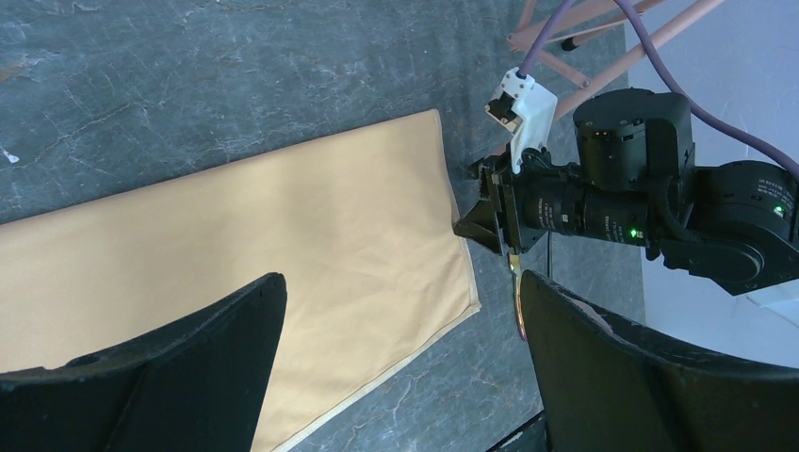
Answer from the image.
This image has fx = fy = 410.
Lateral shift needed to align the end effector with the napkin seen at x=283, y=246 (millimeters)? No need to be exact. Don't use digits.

One hundred one millimetres left.

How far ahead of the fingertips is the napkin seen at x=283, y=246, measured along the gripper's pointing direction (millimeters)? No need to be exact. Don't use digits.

One hundred twenty-seven millimetres.

